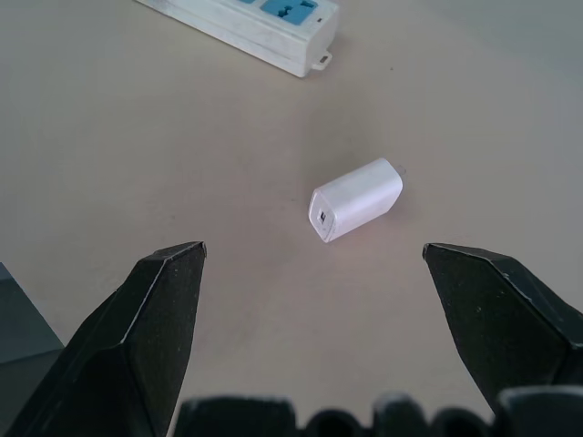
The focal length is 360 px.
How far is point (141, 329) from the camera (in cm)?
6.2
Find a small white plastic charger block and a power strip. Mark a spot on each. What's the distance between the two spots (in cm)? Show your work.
Small white plastic charger block: at (365, 193), depth ≈ 20.0 cm
Power strip: at (288, 34), depth ≈ 25.1 cm
Offset in the image plane ≈ 12.3 cm
Depth offset = 25.1 - 20.0 = 5.1 cm
Distance = sqrt(offset in the image plane^2 + depth offset^2) = sqrt(12.3^2 + 5.1^2) = 13.3 cm
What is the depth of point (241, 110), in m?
0.256
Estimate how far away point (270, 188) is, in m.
0.227
